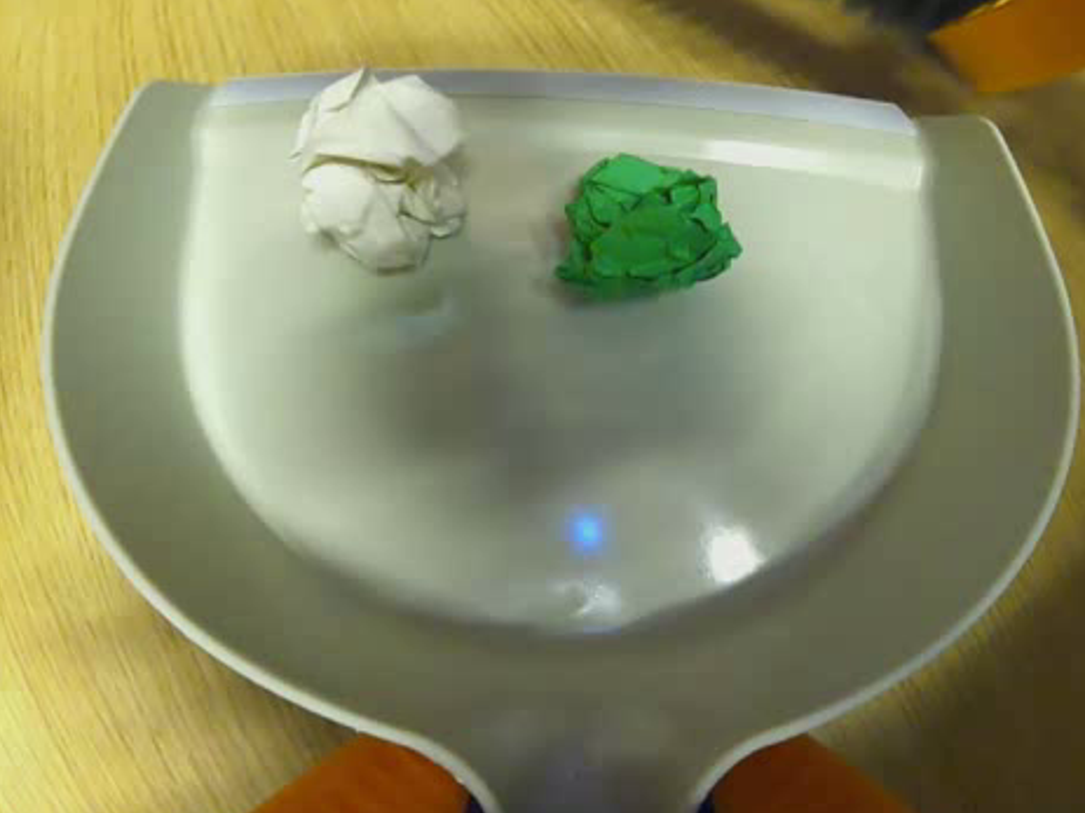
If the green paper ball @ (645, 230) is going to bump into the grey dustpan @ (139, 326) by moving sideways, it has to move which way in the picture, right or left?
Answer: left
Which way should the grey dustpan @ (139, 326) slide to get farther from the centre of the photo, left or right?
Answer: left
